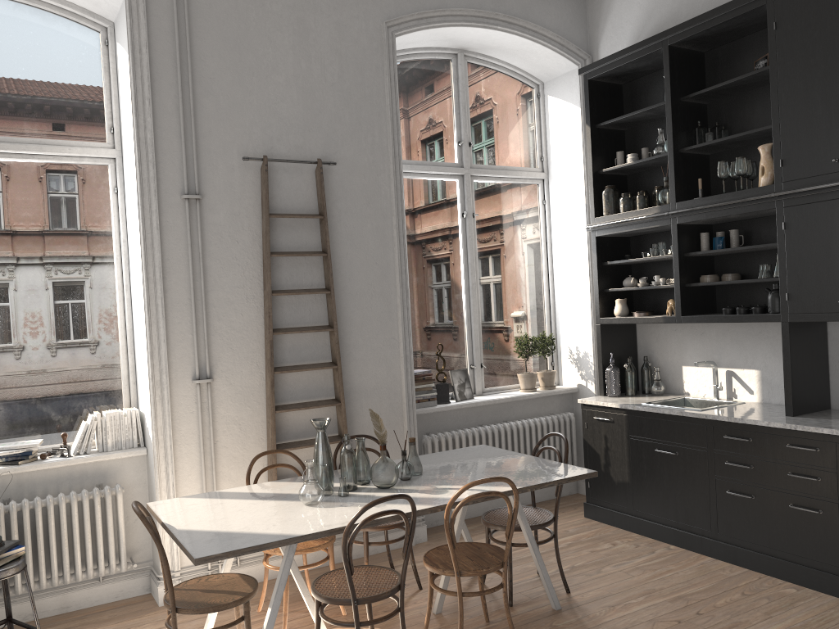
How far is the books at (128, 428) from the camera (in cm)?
473.5
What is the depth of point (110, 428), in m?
4.65
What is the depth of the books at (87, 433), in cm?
459.0
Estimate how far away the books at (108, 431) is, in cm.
464.3
